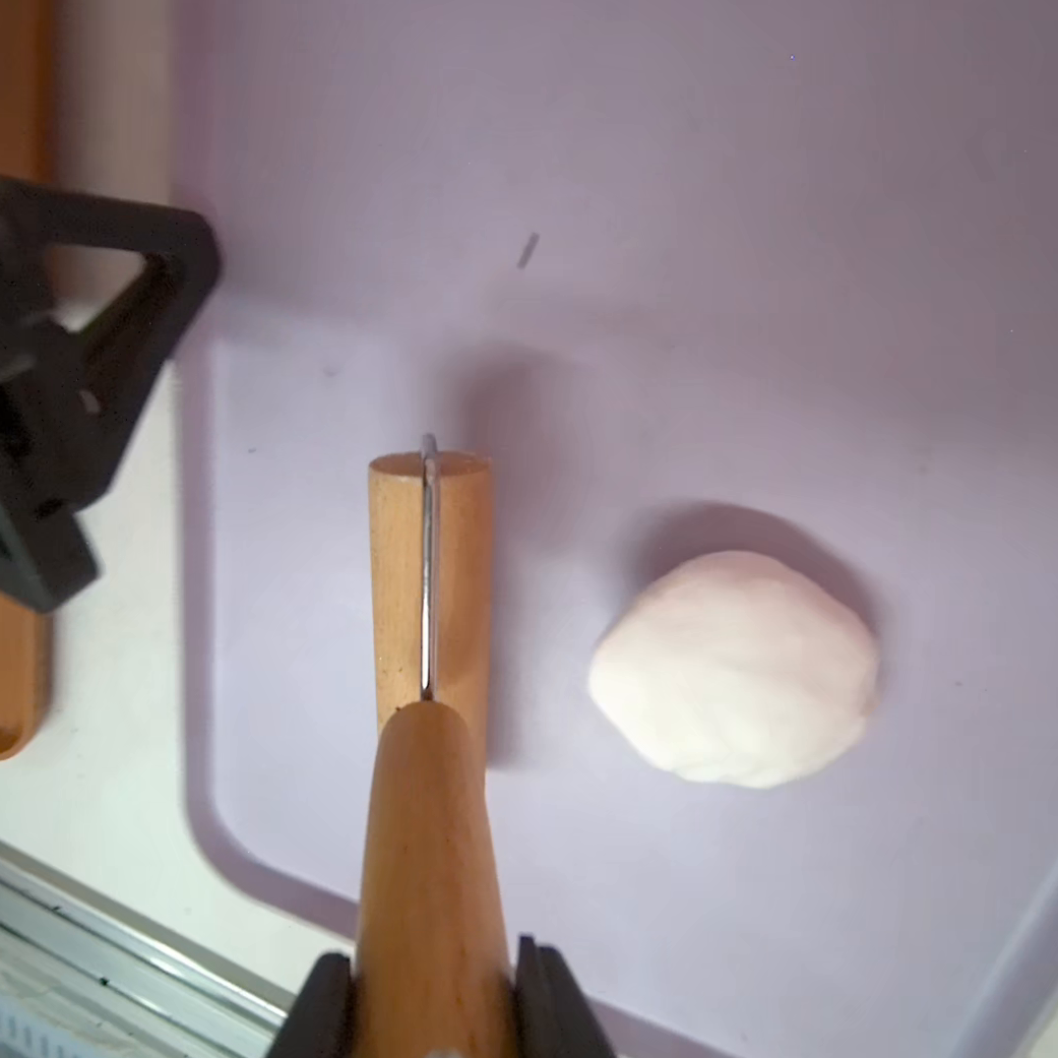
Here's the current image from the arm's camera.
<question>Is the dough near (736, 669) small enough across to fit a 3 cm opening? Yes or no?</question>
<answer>no</answer>
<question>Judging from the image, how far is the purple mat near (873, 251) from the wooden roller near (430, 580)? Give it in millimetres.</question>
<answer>120 mm</answer>
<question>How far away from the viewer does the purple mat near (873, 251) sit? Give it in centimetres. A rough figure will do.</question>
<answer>15 cm</answer>
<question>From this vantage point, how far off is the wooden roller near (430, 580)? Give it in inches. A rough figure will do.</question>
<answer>6 in</answer>
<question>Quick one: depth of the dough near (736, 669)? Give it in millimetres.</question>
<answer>172 mm</answer>
